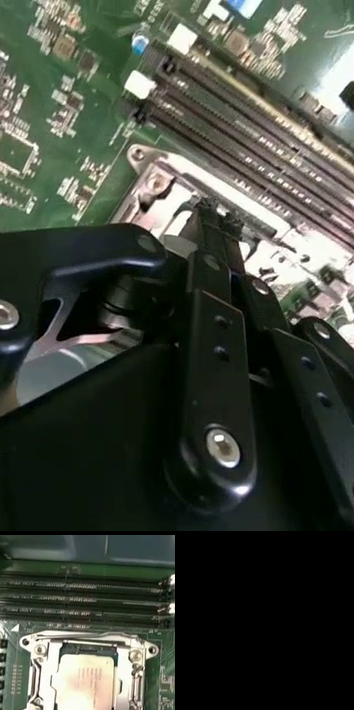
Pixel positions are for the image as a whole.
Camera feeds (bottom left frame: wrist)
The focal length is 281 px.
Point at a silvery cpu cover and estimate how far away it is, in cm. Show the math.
Location: (135, 675)
Edges: (29, 681), (143, 686)
Span in the image = √((143 - 29)² + (686 - 681)²) = 114 px
Real span ≈ 8.2 cm
Depth = focal length · real span / span in the image = 281 · 8.2 / 114 = 20.2 cm
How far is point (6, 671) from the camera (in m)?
0.207
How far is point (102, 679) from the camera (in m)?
0.199
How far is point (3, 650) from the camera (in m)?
0.208
